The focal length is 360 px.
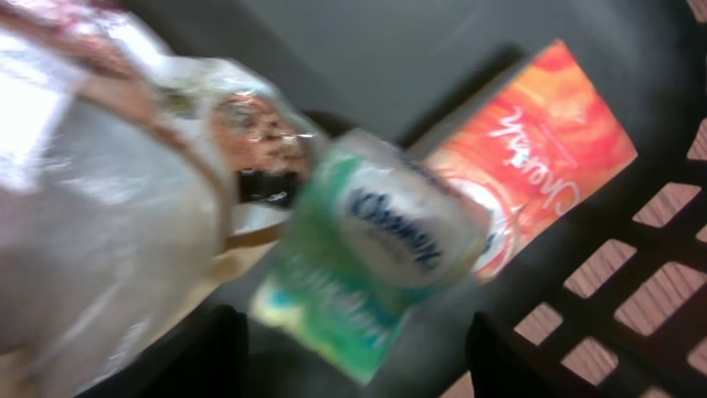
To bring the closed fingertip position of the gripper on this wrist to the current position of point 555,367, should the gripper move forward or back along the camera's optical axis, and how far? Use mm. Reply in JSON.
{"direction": "back", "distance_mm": 31}

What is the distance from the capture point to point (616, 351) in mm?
106

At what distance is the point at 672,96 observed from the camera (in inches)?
5.44

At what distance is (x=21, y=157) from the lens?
9.5 cm

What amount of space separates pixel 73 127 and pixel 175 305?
61 mm

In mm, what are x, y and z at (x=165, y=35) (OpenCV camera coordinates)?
(-72, -62, 134)

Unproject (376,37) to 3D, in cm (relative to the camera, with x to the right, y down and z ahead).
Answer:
(0.8, -6.4, 14.0)

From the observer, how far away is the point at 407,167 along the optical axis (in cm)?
11.0

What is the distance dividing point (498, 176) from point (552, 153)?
0.02 m

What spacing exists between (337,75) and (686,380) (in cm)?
14.0

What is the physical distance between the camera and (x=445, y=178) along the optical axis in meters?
0.12

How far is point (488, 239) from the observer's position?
0.409ft

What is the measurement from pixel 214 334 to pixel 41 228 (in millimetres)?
68

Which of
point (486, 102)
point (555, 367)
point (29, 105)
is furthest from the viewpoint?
point (486, 102)

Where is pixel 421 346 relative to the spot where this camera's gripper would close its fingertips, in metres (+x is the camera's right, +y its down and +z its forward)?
(0.030, 0.030, 0.060)

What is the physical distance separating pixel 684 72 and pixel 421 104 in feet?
0.33

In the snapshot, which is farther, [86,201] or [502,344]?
[86,201]

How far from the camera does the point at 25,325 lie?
110 mm

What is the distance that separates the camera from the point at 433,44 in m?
0.14

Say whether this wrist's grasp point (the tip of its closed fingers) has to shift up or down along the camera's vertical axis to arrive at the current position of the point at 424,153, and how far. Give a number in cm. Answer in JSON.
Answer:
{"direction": "up", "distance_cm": 5.0}

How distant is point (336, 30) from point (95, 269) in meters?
0.12

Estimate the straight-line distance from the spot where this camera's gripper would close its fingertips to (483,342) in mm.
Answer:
33

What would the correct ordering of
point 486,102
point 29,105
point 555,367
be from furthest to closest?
point 486,102
point 29,105
point 555,367

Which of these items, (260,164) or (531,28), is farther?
(531,28)

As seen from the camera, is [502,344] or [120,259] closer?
[502,344]

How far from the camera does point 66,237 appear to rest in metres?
0.11

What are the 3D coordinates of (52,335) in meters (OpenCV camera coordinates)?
(-0.094, 0.042, 0.111)
